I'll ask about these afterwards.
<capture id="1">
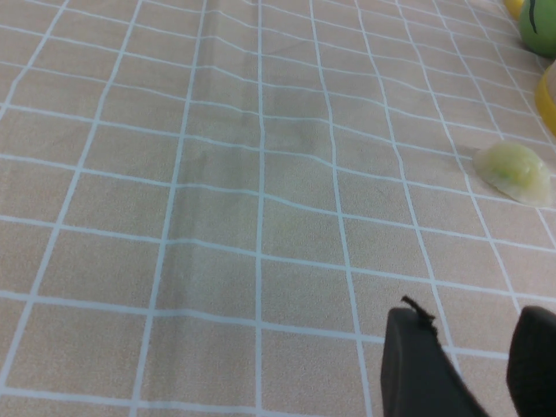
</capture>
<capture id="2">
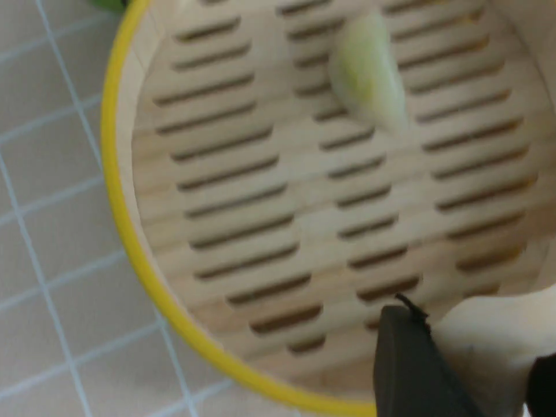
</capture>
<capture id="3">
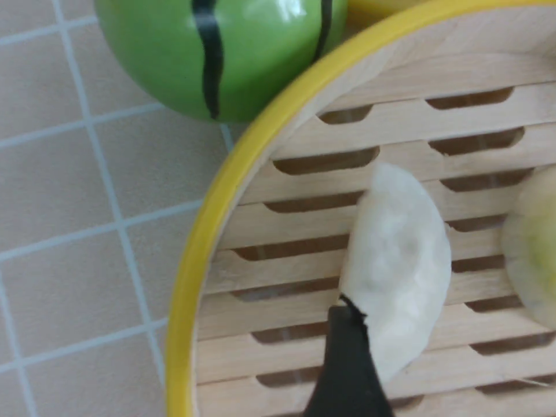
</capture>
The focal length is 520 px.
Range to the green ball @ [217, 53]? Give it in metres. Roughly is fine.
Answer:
0.12m.
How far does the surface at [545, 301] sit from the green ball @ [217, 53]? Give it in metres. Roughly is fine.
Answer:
Somewhere around 0.11m.
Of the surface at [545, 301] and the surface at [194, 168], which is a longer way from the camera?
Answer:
the surface at [194, 168]
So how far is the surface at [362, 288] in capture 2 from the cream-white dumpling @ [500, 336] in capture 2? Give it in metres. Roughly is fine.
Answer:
The distance is about 0.12m.
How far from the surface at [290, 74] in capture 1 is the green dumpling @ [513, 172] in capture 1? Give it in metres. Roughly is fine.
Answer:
roughly 0.17m
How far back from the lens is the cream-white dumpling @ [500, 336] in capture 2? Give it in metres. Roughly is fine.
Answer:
About 0.11m.
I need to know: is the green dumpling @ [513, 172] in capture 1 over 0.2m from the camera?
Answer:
Yes.
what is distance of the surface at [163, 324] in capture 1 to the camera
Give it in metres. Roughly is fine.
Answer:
0.22m.
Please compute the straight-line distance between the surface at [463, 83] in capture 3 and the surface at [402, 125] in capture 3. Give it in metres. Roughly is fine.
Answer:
Straight line: 0.02m.
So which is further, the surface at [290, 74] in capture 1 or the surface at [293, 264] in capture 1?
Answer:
That's the surface at [290, 74] in capture 1.
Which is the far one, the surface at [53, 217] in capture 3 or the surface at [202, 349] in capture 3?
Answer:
Looks like the surface at [53, 217] in capture 3.
